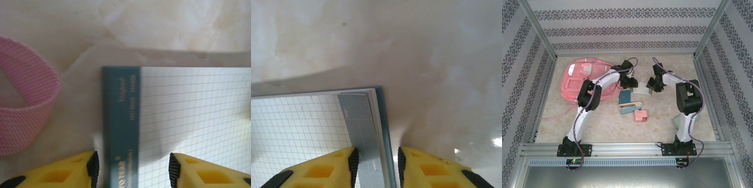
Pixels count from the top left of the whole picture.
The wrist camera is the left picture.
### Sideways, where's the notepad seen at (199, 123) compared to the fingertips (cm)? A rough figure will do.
right by 5 centimetres

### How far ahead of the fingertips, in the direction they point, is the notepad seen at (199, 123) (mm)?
~37 millimetres

